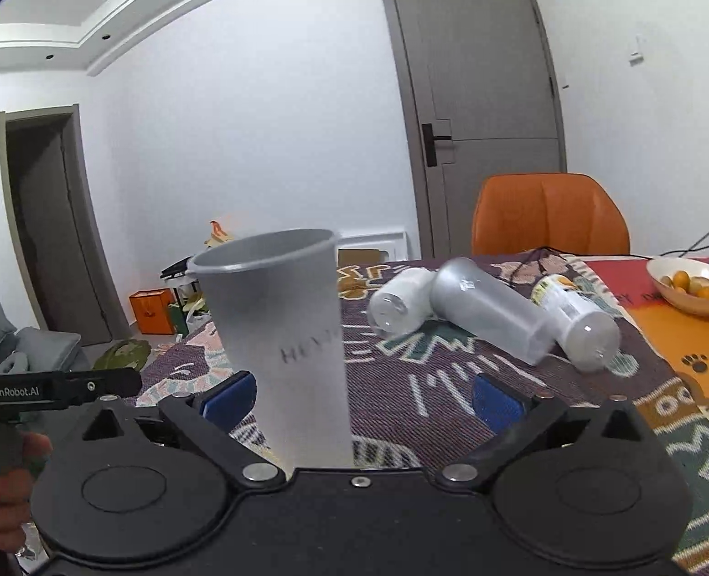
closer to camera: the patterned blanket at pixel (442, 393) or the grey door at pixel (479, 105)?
The patterned blanket.
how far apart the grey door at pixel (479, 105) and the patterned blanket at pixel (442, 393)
1.72 m.
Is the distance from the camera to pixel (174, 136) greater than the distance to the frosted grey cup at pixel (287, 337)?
Yes.
